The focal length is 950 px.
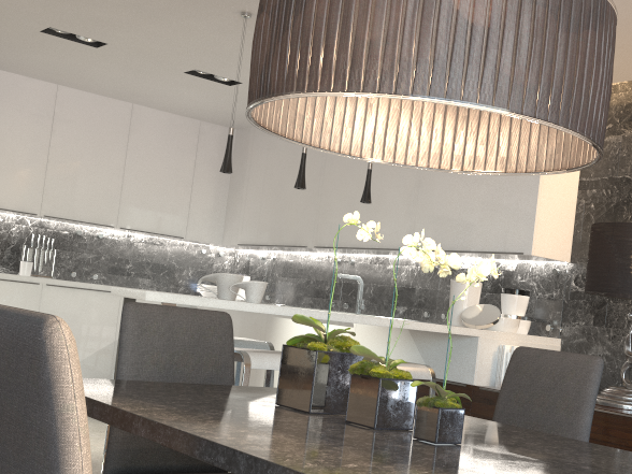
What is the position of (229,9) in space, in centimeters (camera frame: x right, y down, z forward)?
(-44, -118, 505)

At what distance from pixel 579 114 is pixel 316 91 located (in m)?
0.52

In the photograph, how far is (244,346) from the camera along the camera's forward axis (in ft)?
16.6

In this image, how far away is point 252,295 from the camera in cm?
457

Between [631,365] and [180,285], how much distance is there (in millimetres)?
4786

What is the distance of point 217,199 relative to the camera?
844 cm

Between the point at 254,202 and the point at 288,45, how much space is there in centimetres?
623

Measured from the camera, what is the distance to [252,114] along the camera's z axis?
7.06 ft

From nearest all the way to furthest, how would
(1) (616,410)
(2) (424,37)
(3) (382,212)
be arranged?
(2) (424,37)
(1) (616,410)
(3) (382,212)

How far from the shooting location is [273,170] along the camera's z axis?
26.0 feet

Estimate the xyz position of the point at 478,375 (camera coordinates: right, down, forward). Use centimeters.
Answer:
(91, 78, 520)

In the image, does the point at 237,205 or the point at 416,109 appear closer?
the point at 416,109

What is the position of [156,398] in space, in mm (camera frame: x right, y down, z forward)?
(-365, 373, 2223)

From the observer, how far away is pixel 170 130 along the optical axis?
8.18m

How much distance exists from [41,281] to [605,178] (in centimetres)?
423

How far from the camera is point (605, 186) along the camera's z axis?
549cm

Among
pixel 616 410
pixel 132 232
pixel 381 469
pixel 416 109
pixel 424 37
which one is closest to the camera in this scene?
pixel 381 469

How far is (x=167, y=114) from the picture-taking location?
8173 mm

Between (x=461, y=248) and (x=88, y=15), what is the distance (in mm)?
2578

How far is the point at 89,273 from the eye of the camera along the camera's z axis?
26.7ft

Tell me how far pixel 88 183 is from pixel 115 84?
2.94 feet

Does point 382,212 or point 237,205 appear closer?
point 382,212

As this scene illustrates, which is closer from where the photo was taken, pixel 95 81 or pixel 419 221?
pixel 419 221
